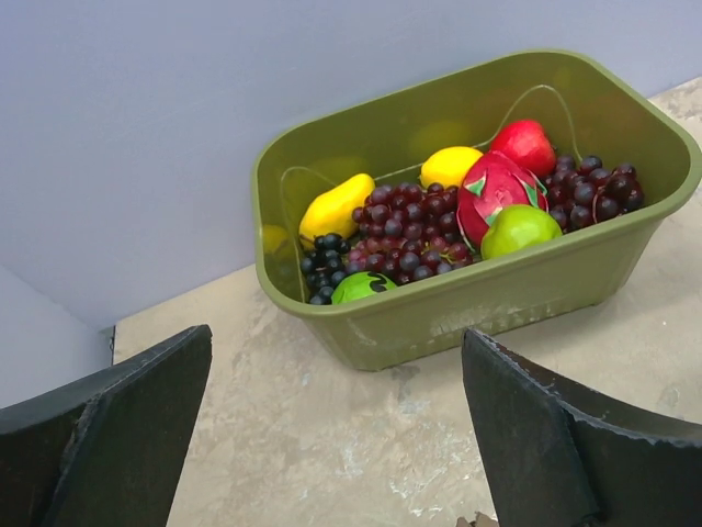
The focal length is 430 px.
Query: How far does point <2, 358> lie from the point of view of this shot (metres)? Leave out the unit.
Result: 0.450
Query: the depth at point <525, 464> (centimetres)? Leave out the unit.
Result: 9.3
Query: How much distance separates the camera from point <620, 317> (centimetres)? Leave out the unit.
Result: 44.2
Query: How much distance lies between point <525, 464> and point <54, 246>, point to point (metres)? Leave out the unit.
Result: 0.586
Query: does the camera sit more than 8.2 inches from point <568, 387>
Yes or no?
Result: No
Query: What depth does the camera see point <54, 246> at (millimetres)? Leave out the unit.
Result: 511
